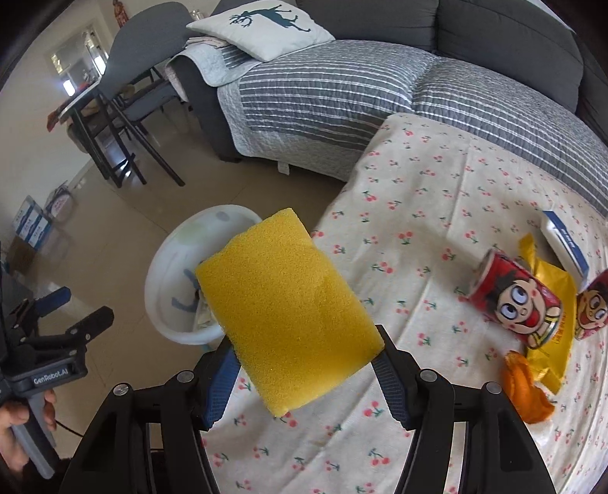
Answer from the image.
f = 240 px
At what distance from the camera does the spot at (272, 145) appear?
Roughly 65.3 cm.

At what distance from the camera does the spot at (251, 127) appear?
Roughly 62.8 cm.

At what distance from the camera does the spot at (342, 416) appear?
Roughly 14.1 cm.

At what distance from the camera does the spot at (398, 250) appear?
Roughly 21.1 cm.

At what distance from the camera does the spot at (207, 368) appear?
Roughly 7.5 cm.

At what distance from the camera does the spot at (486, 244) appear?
Roughly 19.4 cm.

